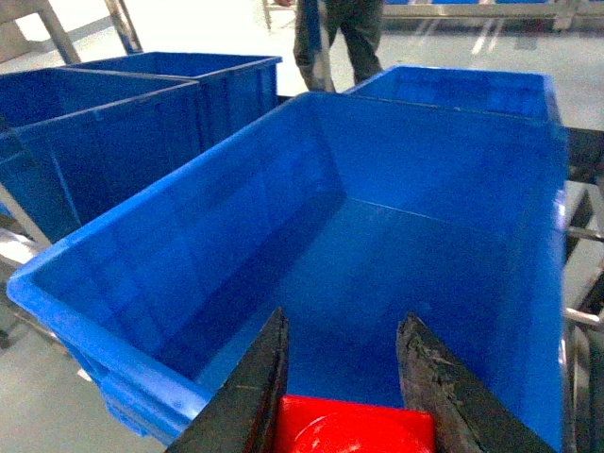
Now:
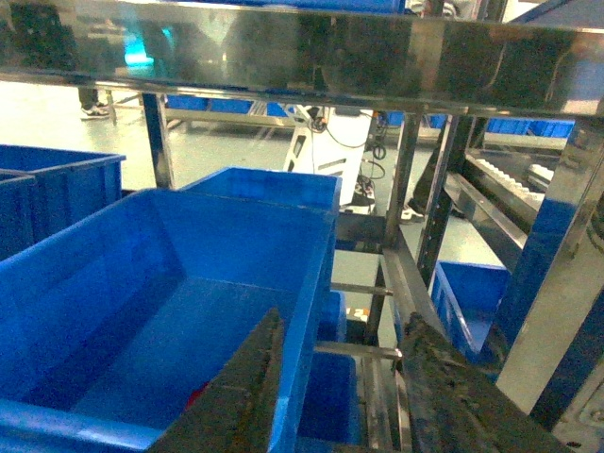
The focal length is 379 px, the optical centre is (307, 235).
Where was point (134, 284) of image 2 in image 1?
[292, 204]
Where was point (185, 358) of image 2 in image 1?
[347, 298]
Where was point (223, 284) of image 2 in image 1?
[389, 211]
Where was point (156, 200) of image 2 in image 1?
[317, 106]
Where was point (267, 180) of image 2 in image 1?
[442, 82]
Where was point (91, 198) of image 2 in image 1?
[248, 105]
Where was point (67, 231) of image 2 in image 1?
[226, 143]
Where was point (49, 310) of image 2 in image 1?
[210, 231]
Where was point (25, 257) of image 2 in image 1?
[184, 172]
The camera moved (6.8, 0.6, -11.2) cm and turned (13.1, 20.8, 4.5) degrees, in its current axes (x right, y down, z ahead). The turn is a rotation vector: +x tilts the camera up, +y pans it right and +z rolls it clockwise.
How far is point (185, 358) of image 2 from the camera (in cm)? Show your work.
In image 1: (347, 298)
Lens distortion: small
Without the rotation = (347, 298) rotated by (-13.1, -20.8, -4.5) degrees = (214, 398)
Disparity in y = 398 - 358 = 40 px
Pixels from centre = 398 - 235 = 163 px
Depth = (focal length * move down - pixels from centre * move ahead) / disparity = (379 * 0.6 - 163 * (-11.2)) / 40 = (227.4 - (-1825.6)) / 40 = 2053 / 40 = 51.3 cm
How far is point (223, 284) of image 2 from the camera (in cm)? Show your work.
In image 1: (389, 211)
Lens distortion: small
Without the rotation = (389, 211) rotated by (-13.1, -20.8, -4.5) degrees = (251, 298)
Disparity in x = 251 - 223 = 28 px
Pixels from centre = 251 - 307 = -56 px
Depth = (focal length * move right - pixels from centre * move ahead) / disparity = (379 * 6.8 - (-56) * (-11.2)) / 28 = (2577.2 - 627.2) / 28 = 1950 / 28 = 69.6 cm
